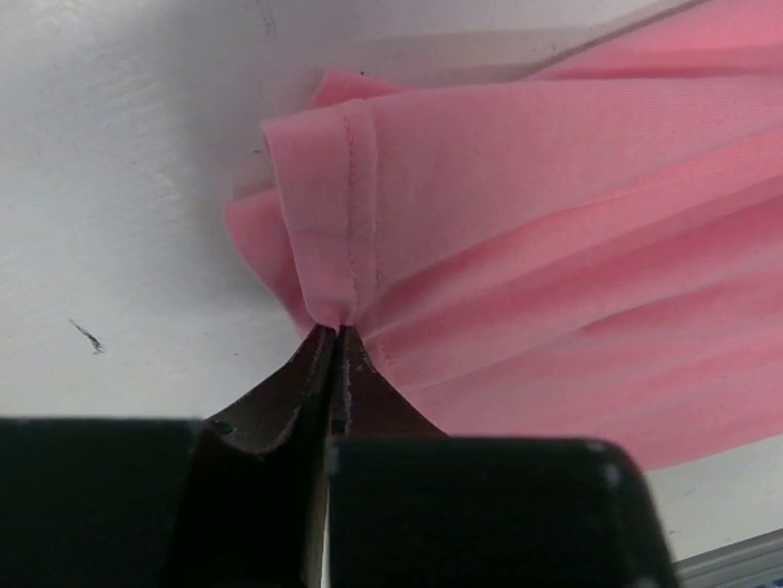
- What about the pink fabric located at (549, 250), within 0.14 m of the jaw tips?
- yes
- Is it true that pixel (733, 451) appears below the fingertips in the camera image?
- yes
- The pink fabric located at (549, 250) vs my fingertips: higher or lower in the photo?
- higher
